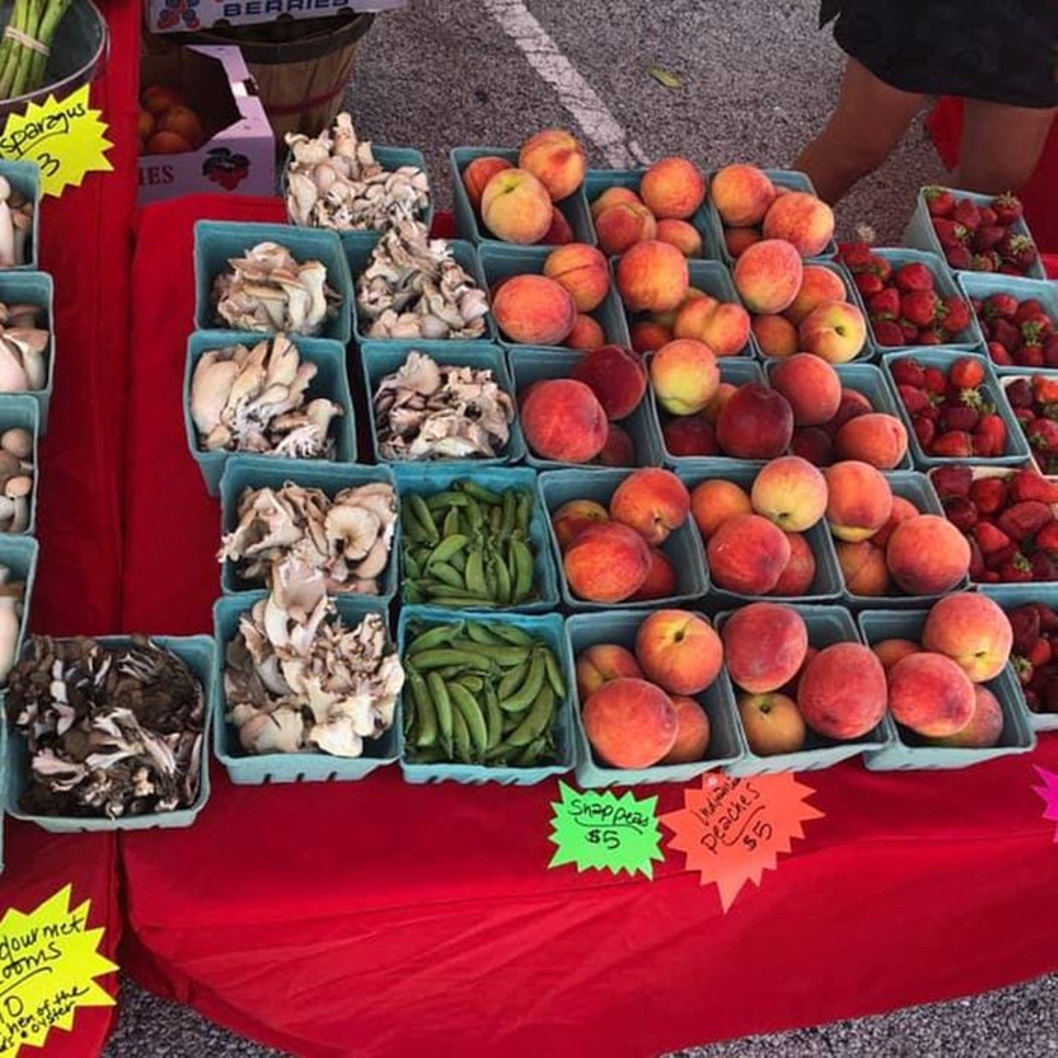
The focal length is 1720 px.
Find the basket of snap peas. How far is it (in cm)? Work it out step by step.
Location: (485, 696)
Edges: (404, 608), (558, 774)
Size in the image = √((558 - 404)² + (774 - 608)²) = 226 px
True size ≈ 17.4 cm
Depth = focal length × true size / size in the image = 1720 × 17.4 / 226 = 132.4 cm
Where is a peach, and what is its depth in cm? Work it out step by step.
Location: (629, 723)
Edges: (584, 703), (673, 742)
Size in the image = √((673 - 584)² + (742 - 703)²) = 97 px
True size ≈ 7.3 cm
Depth = focal length × true size / size in the image = 1720 × 7.3 / 97 = 129.4 cm
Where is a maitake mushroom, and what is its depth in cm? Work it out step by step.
Location: (108, 727)
Edges: (11, 680), (200, 776)
Size in the image = √((200 - 11)² + (776 - 680)²) = 212 px
True size ≈ 14.9 cm
Depth = focal length × true size / size in the image = 1720 × 14.9 / 212 = 120.9 cm
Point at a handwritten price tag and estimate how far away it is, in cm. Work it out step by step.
Location: (738, 827)
Edges: (679, 851), (813, 791)
Size in the image = √((813 - 679)² + (851 - 791)²) = 147 px
True size ≈ 11.6 cm
Depth = focal length × true size / size in the image = 1720 × 11.6 / 147 = 135.7 cm
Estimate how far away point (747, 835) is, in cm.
134.7
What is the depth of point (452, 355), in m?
1.498
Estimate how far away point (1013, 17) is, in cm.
190.8
